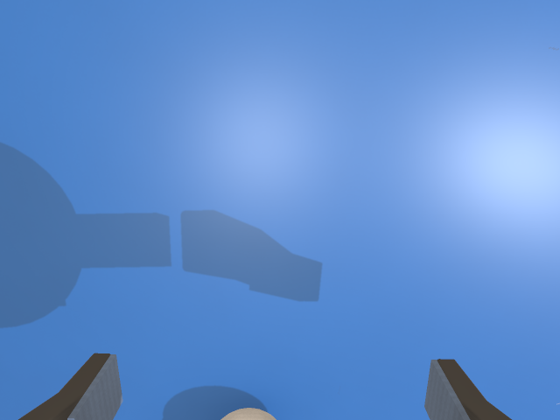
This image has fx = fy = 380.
[request] How far is point (x=308, y=388) laterally from where the fingertips are?
[reply] Right: 0.6 inches
[request] Which way should the end effector shift to line up with point (x=475, y=30), left or right?
1) right 2) left
[reply] 1
[request] Please give the horizontal and the vertical move that line up the jaws with point (x=444, y=154).
1) right: 2.7 inches and down: 2.8 inches 2) left: 2.7 inches and down: 2.8 inches 3) right: 2.7 inches and up: 2.8 inches 4) left: 2.7 inches and up: 2.8 inches
[reply] 3
[request] In gripper-forward terms, how far away is point (x=444, y=154) from the tips?
1) 3.9 inches 2) 1.9 inches
[reply] 2
[request] Would point (x=475, y=30) remain out ahead of the end effector after it moves 1 inch forward?
1) No 2) Yes
[reply] 2
[request] How far is point (x=308, y=388) in front of your fingers, counting only the direction they point?
1) 3.3 inches 2) 1.3 inches 3) 0.8 inches 4) 2.1 inches
[reply] 4
